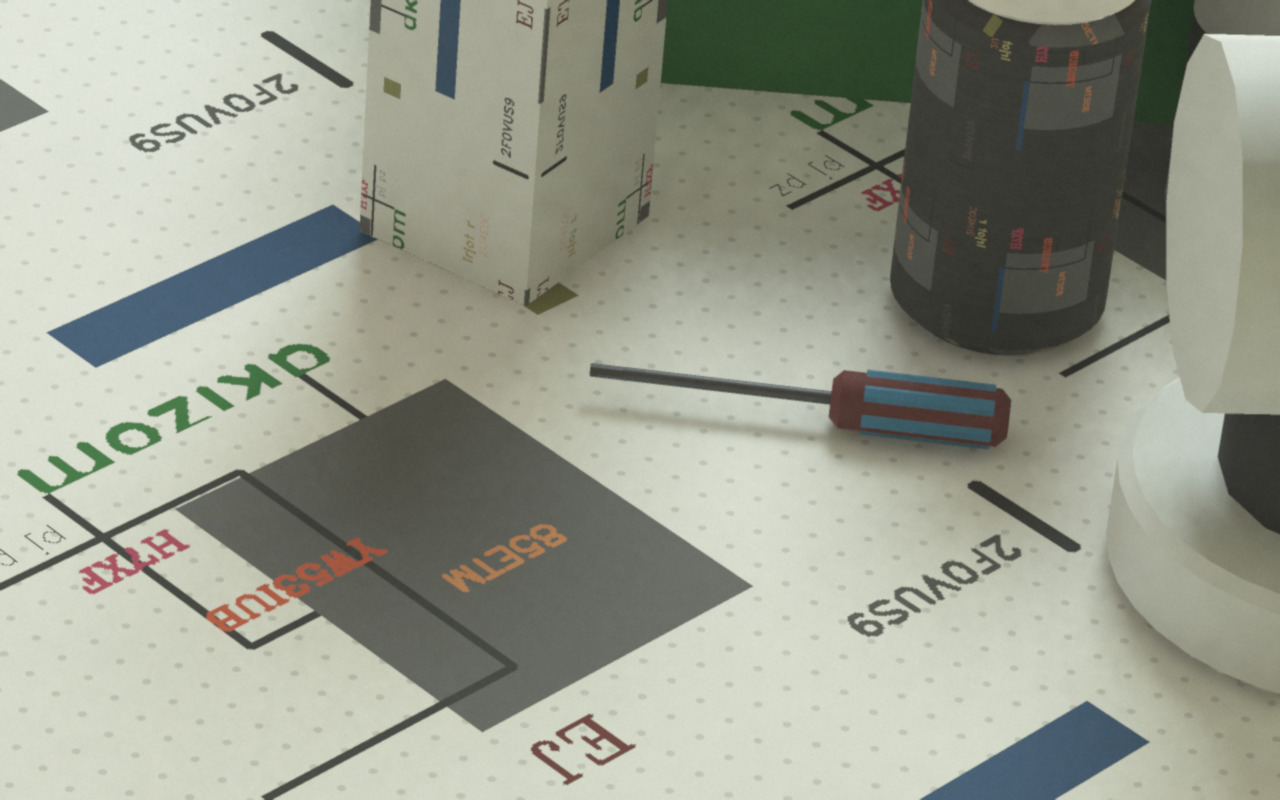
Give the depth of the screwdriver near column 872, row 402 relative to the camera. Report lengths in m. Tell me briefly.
Maybe 1.58m.

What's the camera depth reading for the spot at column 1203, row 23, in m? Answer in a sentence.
I'd estimate 1.66m.

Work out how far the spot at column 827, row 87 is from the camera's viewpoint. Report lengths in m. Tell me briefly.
Depth: 1.74m.

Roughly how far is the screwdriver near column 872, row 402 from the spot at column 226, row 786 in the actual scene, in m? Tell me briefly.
About 0.26m, straight-line.

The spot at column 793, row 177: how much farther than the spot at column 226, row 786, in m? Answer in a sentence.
It's 0.27m deeper.

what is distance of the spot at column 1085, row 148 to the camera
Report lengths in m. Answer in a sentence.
I'd say 1.58m.

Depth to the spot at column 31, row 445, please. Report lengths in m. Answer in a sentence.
The depth is 1.55m.

